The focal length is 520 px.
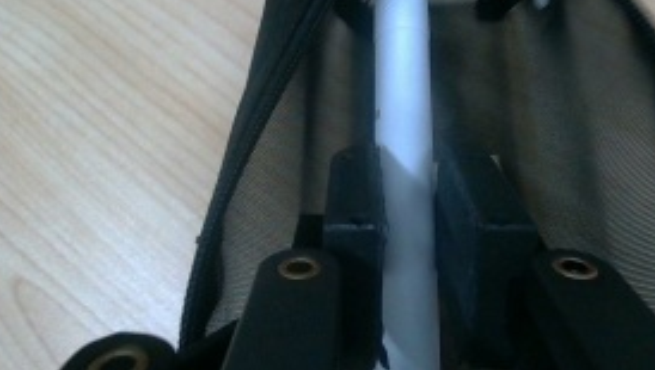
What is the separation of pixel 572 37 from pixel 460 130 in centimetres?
4.8

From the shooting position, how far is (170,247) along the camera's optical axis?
0.551 feet

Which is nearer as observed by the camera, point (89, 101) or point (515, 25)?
point (515, 25)

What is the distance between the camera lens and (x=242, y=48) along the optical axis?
183mm

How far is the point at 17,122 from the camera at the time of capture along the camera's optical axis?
0.626ft

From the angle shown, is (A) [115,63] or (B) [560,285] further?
(A) [115,63]

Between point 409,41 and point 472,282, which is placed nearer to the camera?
point 472,282

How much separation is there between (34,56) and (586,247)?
20.1cm

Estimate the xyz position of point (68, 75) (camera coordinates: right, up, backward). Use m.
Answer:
(-0.094, 0.040, -0.193)

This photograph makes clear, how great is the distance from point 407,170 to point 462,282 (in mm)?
35

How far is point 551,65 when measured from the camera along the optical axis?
0.160 metres

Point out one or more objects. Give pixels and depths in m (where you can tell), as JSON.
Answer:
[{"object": "white pen-like stick", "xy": [407, 82], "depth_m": 0.121}, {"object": "black mesh pouch", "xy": [613, 118]}]

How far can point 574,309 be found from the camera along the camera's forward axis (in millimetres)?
62

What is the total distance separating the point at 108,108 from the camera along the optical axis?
0.609 ft

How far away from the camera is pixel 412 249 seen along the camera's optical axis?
102 millimetres

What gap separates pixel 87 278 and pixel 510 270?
14.1cm

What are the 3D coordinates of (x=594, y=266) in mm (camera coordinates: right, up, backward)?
(37, -11, -71)

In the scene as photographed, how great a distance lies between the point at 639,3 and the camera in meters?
0.159
